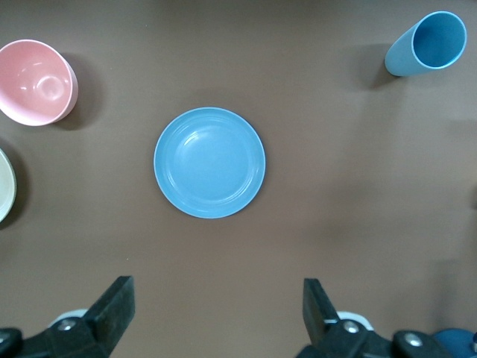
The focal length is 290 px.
Input: Swinging the camera left or right: which one points it more away from the pink dish located at (x=39, y=82)?
[A] right [B] left
Output: [A] right
Input: If you guide a person facing the camera toward the pink dish located at (x=39, y=82) by clock directions, with 12 straight ahead, is it closer to 9 o'clock or 3 o'clock?
[A] 9 o'clock [B] 3 o'clock
Output: [B] 3 o'clock
